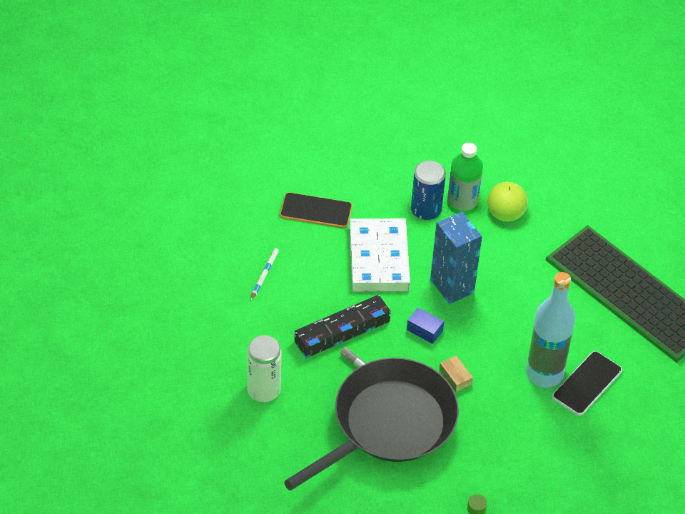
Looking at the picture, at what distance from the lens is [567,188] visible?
14.511 ft

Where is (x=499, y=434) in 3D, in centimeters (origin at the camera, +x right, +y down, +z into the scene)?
(30.5, 34.6, 401.7)

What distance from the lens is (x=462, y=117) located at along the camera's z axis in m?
4.543

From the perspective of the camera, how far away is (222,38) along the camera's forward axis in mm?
4670

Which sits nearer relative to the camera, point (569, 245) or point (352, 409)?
point (352, 409)

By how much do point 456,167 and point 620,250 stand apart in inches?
15.17

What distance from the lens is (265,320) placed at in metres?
4.172

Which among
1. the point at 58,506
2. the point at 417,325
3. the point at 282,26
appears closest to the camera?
the point at 58,506

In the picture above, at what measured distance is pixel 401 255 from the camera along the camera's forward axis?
425.2 centimetres

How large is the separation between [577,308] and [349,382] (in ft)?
1.706

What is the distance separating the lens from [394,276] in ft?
13.837

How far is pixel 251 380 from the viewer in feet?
13.124

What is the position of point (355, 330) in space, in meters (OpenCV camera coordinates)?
(0.026, 0.147, 4.135)

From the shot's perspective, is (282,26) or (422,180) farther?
(282,26)

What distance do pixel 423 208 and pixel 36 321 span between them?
2.750 ft

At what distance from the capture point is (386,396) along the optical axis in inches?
159.81

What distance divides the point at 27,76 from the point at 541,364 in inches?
53.58

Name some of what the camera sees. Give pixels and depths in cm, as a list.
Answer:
- pan (390, 413): 403.4 cm
- bottle (465, 180): 428.1 cm
